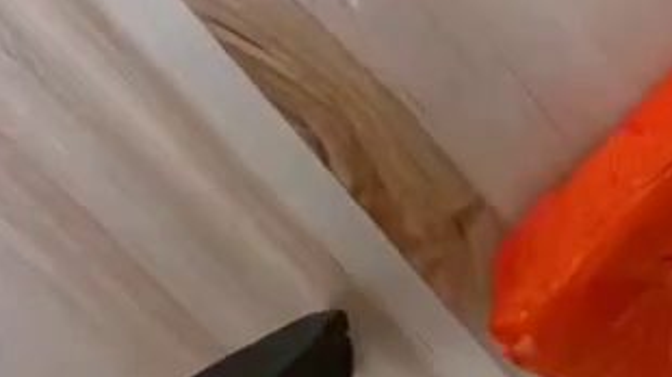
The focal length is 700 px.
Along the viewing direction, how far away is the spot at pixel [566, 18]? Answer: 10.5 centimeters
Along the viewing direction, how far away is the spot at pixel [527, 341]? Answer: 8.6 centimeters
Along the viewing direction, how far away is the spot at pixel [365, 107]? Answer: 10.6 centimeters
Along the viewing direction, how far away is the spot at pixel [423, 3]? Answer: 10.4 centimeters
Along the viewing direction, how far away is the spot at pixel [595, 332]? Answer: 8.4 centimeters
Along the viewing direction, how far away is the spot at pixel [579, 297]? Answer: 8.4 centimeters
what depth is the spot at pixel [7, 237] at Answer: 10.8 centimeters
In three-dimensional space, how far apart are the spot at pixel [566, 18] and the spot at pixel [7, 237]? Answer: 8.7 centimeters
